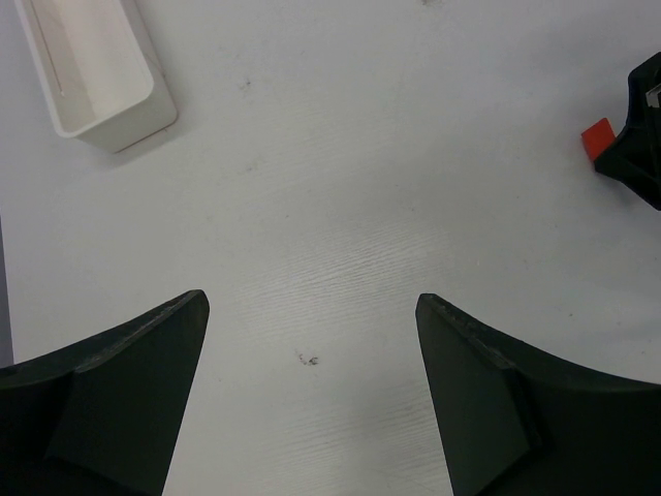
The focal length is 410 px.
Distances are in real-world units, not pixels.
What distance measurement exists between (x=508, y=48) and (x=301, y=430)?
0.38 m

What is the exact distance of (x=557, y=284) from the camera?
0.32 m

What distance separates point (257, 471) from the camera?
1.093 ft

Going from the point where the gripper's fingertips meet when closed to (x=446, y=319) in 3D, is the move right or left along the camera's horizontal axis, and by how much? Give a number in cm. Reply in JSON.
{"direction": "right", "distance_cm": 4.0}

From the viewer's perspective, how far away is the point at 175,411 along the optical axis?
4.69 inches

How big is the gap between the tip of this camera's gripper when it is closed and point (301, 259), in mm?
209

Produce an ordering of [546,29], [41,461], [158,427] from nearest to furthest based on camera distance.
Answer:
[41,461] < [158,427] < [546,29]

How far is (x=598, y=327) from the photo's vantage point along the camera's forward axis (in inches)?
12.23

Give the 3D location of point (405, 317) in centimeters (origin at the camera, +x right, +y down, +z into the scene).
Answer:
(6.5, 5.2, 33.5)

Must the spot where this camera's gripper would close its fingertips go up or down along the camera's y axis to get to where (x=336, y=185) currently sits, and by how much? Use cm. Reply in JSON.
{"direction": "up", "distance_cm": 7.9}

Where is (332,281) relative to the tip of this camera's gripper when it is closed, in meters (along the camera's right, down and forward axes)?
(0.010, 0.006, 0.200)

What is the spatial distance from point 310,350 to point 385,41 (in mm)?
294

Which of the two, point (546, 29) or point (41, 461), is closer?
point (41, 461)

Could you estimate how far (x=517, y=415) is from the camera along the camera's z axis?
0.07 m

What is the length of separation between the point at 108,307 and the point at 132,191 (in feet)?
0.37

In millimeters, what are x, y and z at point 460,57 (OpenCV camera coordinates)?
(121, -180, 365)

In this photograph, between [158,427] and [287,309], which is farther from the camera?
[287,309]

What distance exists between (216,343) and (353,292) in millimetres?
130

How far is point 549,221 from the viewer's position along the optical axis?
0.33m

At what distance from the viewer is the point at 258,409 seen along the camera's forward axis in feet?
1.12

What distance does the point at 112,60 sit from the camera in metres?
0.42

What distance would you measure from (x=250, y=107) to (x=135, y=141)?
0.12m

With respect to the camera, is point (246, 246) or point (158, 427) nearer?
point (158, 427)

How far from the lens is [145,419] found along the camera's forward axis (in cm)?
9.9

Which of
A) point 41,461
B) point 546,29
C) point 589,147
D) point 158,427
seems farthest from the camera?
point 546,29

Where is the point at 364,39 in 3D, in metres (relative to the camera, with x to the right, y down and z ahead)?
(0.035, -0.206, 0.383)

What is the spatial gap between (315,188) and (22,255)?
306 mm
